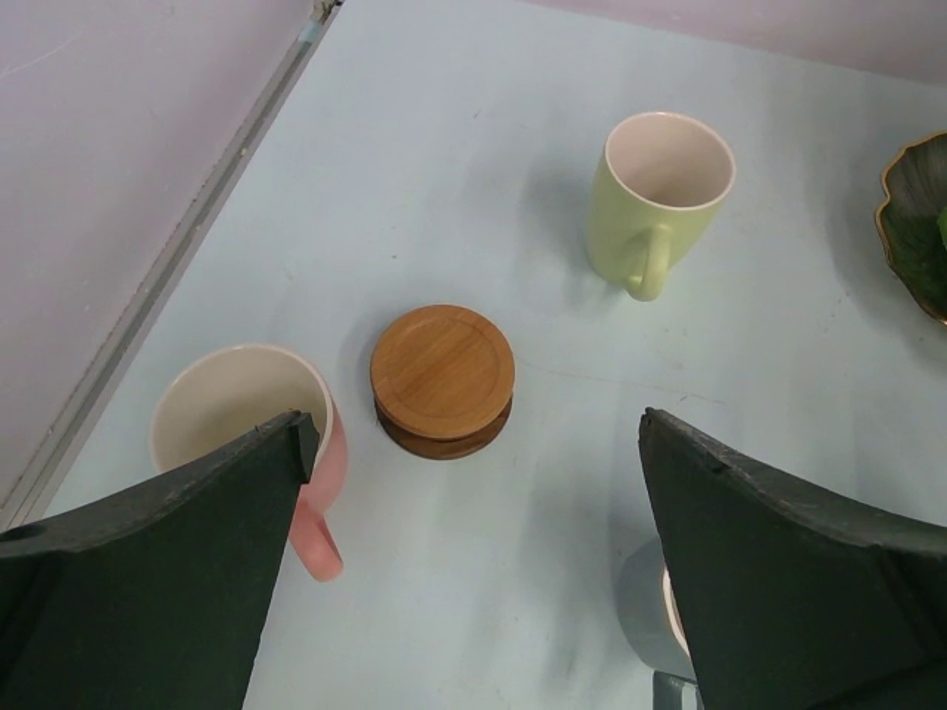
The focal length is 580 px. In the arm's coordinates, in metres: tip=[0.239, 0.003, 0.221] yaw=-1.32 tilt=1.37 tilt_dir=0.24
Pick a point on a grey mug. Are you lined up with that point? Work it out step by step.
Grey mug: pixel (651, 621)
Going straight down, the gripper lands at: (463, 561)
Error right in the picture ≈ 0.083 m
Error up in the picture ≈ -0.038 m
Picture right, in the arm's axes = (cos(yaw), sin(yaw)) = (cos(-1.32), sin(-1.32)) = (0.248, -0.969)
Picture up, in the arm's axes = (-sin(yaw), cos(yaw)) = (0.969, 0.248)
Move = error right · picture right + error up · picture up = 0.083 · (0.248, -0.969) + (-0.038) · (0.969, 0.248) = (-0.016, -0.090) m
New position = tip + move = (0.239, 0.003) + (-0.016, -0.090) = (0.223, -0.087) m
Distance to move = √((-0.016)² + (-0.090)²) = 0.091 m
Lined up (within 0.02 m)? 0.091 ≥ 0.02, so no
